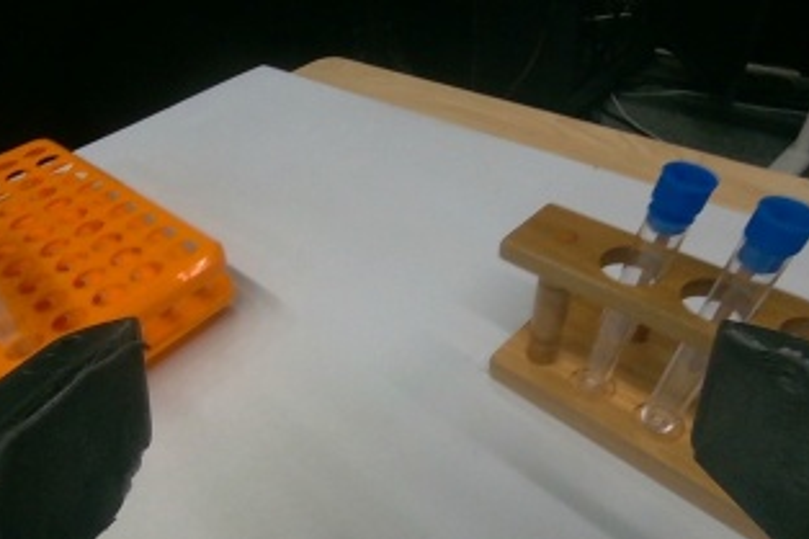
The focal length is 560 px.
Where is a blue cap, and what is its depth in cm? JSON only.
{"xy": [686, 181], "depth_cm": 16.9}
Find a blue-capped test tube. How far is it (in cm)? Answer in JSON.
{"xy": [781, 225], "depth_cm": 15.5}
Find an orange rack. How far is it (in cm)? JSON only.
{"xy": [91, 259], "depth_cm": 30.7}
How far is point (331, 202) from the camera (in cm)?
41.0
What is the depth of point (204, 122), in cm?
53.9
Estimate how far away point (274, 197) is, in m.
0.42
